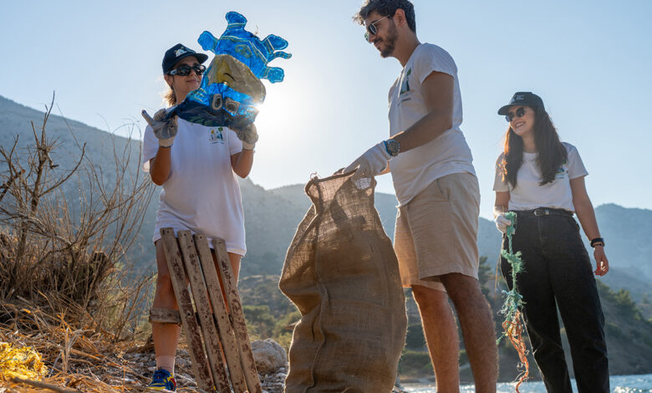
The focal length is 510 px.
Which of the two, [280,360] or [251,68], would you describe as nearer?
[251,68]

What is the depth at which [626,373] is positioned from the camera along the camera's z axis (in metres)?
21.6

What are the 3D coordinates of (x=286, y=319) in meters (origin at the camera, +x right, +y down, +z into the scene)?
(-1.45, 4.50, 18.67)

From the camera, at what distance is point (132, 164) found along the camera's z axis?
59625mm

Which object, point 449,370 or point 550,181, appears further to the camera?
point 550,181

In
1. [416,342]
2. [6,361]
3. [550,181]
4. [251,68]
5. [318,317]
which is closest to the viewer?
[6,361]

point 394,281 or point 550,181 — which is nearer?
point 394,281

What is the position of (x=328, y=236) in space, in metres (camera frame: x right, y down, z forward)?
(0.01, 0.16, 2.08)

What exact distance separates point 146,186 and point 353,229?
7.45 ft

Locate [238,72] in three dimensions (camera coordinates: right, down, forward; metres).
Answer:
(-0.37, -0.53, 2.19)

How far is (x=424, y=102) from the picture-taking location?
7.64ft

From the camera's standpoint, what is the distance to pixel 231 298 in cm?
239

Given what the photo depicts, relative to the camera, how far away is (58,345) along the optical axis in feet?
8.75

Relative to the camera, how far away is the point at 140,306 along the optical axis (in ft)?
15.3

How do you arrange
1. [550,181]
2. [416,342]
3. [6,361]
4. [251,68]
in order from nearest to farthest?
1. [6,361]
2. [251,68]
3. [550,181]
4. [416,342]

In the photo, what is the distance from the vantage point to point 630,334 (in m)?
24.3

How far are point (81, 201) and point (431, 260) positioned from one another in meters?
2.90

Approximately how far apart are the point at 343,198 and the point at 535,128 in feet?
5.57

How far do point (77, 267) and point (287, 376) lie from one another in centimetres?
257

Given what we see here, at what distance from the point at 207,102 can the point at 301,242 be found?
0.70 metres

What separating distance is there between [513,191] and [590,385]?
1168mm

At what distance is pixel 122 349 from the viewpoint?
3473mm

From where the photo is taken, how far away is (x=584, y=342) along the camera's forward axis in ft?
8.64
